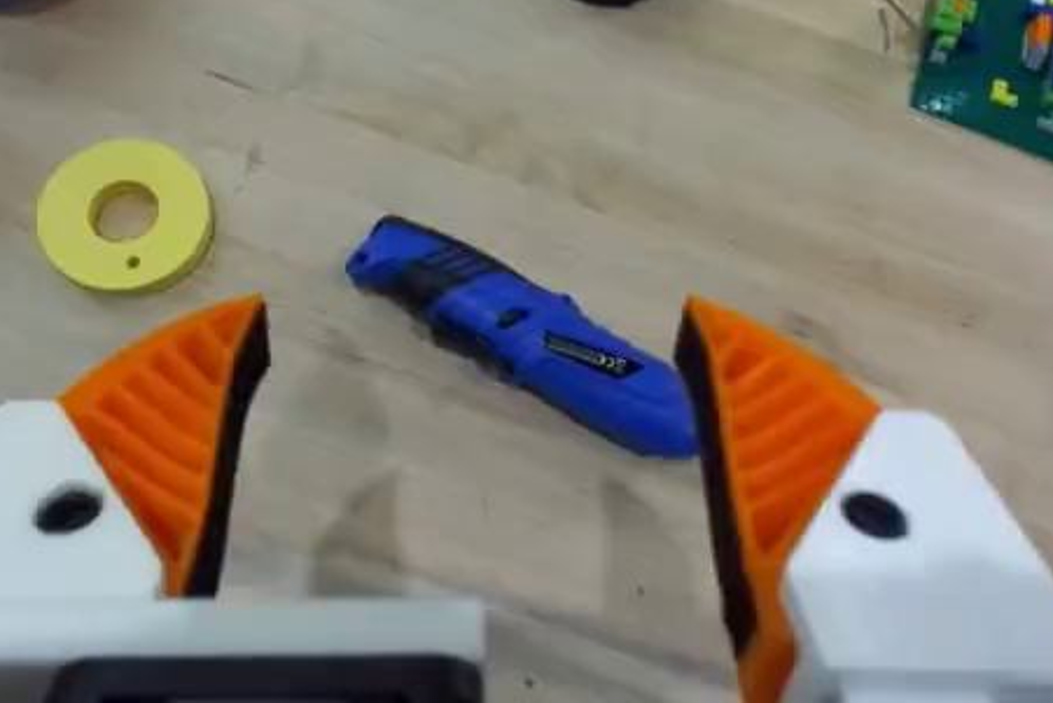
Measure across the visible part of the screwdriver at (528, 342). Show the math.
Actual span: about 5.2 cm
Endpoints: (507, 380), (557, 292)
Span in the image = sqrt((557 - 507)^2 + (380 - 292)^2) = 101 px
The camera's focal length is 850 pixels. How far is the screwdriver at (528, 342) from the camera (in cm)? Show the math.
Depth = focal length * actual span / span in the image = 850 * 5.2 / 101 = 43.8 cm
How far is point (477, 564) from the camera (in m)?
0.43
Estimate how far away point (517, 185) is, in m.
0.50
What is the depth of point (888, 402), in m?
0.48
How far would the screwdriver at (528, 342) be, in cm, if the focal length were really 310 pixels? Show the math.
Depth = focal length * actual span / span in the image = 310 * 5.2 / 101 = 16.0 cm
